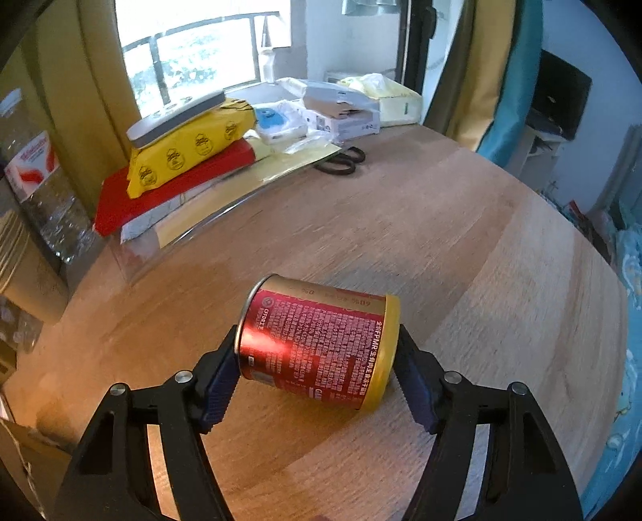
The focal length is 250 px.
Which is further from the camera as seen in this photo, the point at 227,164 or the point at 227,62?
the point at 227,62

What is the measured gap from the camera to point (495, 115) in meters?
0.531

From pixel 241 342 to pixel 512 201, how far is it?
299 millimetres

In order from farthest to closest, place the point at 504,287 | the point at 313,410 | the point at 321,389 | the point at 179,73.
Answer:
the point at 179,73 > the point at 504,287 > the point at 313,410 > the point at 321,389

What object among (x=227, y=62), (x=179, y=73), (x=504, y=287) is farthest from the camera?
(x=227, y=62)

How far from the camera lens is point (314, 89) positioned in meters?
0.233

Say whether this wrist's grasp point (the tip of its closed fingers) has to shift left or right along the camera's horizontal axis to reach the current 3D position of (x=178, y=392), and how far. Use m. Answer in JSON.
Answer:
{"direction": "left", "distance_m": 0.047}

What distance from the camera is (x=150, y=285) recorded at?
0.554ft

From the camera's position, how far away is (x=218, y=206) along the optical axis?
21.1cm

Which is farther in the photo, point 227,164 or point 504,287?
point 227,164

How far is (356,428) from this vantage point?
10.9 cm

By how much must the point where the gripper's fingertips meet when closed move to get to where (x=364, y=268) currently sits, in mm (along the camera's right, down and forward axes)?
(32, -32, 41)

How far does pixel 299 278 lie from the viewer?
6.61 inches

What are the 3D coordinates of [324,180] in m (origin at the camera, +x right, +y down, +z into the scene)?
(0.007, -0.080, 0.233)

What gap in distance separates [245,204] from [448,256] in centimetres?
17.9

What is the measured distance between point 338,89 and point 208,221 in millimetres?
212

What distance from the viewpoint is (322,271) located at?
171 millimetres

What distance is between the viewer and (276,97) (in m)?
1.686

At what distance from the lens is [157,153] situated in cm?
16.5

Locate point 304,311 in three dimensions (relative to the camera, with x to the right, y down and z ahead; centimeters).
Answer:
(-0.5, 1.9, 9.6)

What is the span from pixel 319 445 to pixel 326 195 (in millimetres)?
194

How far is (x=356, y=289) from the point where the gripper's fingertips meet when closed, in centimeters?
4.4

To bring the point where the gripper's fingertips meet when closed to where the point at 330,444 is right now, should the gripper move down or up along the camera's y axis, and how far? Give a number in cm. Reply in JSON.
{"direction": "down", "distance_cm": 6.0}

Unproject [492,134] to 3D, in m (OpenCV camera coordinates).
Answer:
(0.556, -0.408, 0.564)

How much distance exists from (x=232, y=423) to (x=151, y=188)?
0.201m

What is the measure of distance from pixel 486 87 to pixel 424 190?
2.305ft

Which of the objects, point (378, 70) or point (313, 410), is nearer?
point (313, 410)
